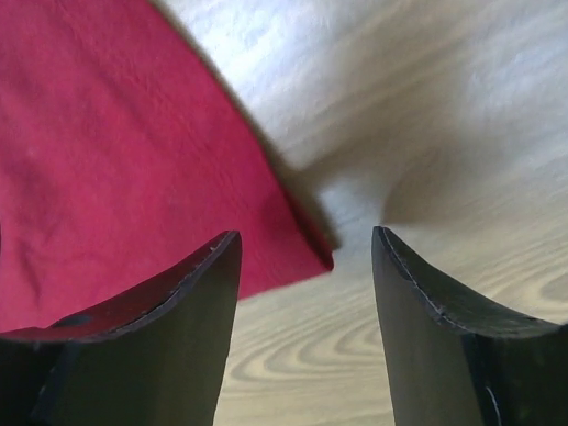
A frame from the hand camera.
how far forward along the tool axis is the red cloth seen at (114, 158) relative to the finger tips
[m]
About 0.035 m.

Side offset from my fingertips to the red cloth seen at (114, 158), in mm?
Maybe 75 mm to the left.

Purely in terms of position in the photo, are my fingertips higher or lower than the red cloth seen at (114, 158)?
In the photo, the fingertips appear lower than the red cloth seen at (114, 158).

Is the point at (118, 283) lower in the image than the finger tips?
Yes.

